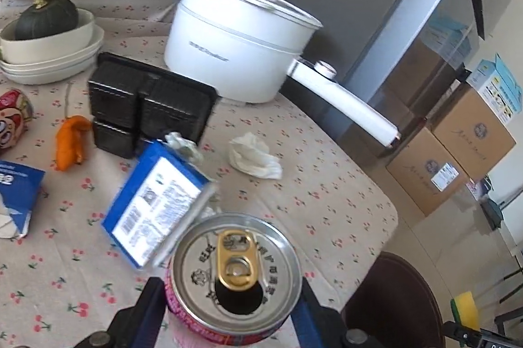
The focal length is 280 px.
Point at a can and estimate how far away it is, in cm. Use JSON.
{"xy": [234, 275], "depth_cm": 9.7}
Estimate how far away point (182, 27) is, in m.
0.354
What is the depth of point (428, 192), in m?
1.059
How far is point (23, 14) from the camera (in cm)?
24.8
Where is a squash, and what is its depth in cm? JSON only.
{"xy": [51, 15], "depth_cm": 25.7}
